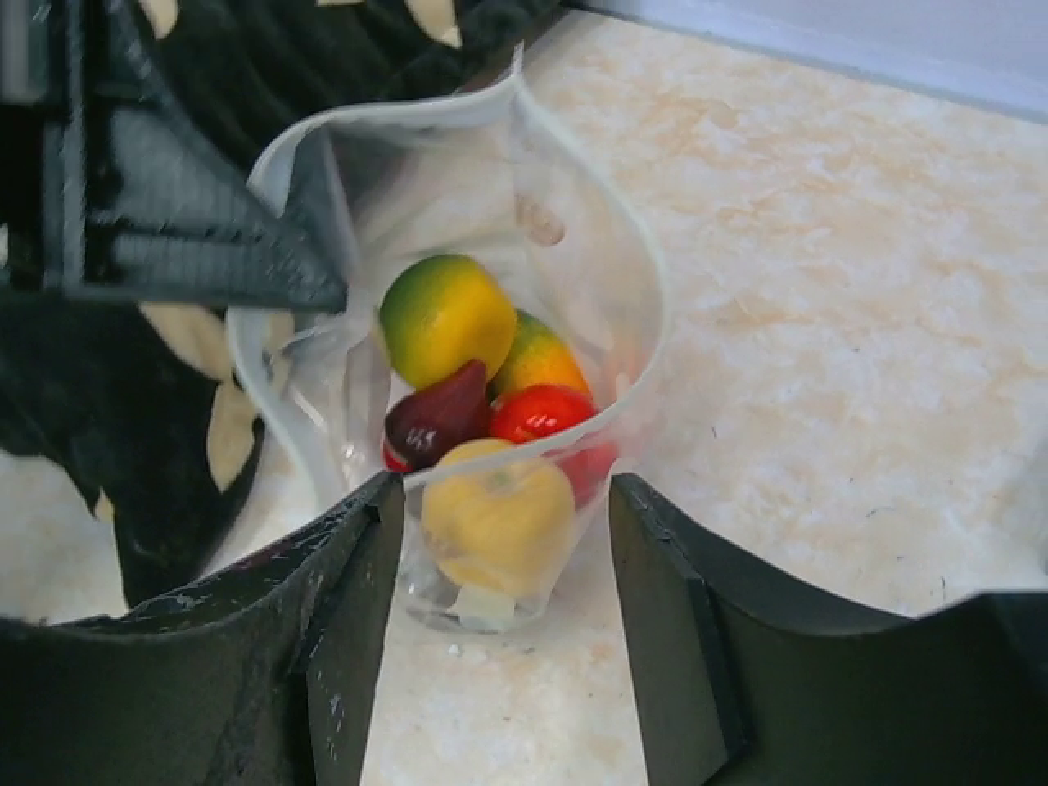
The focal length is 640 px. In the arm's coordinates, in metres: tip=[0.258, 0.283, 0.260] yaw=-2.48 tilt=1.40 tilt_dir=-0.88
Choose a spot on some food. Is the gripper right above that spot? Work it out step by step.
Food: pixel (442, 416)
Spot straight below the gripper: (576, 650)
Gap right in the image ~ -0.050 m
Gap up in the image ~ 0.083 m
Image right, in the arm's axes = (cos(yaw), sin(yaw)) = (cos(-2.48), sin(-2.48)) = (-0.789, -0.614)
Image up, in the arm's axes = (-sin(yaw), cos(yaw)) = (0.614, -0.789)
Move = gap right * image right + gap up * image up = -0.050 * (-0.789, -0.614) + 0.083 * (0.614, -0.789) = (0.090, -0.035) m
Goal = tip + move = (0.258, 0.283) + (0.090, -0.035) = (0.348, 0.248) m
Length of the move = sqrt(0.090**2 + (-0.035)**2) = 0.097 m
Lined up (within 0.02 m)? 0.097 >= 0.02, so no
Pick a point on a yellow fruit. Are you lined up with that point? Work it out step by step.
Yellow fruit: pixel (446, 315)
Spot straight below the gripper: (576, 650)
Gap right in the image ~ -0.047 m
Gap up in the image ~ 0.129 m
Image right, in the arm's axes = (cos(yaw), sin(yaw)) = (cos(-2.48), sin(-2.48)) = (-0.789, -0.614)
Image up, in the arm's axes = (-sin(yaw), cos(yaw)) = (0.614, -0.789)
Move = gap right * image right + gap up * image up = -0.047 * (-0.789, -0.614) + 0.129 * (0.614, -0.789) = (0.116, -0.073) m
Goal = tip + move = (0.258, 0.283) + (0.116, -0.073) = (0.374, 0.210) m
Length of the move = sqrt(0.116**2 + (-0.073)**2) = 0.137 m
Lined up (within 0.02 m)? 0.137 >= 0.02, so no
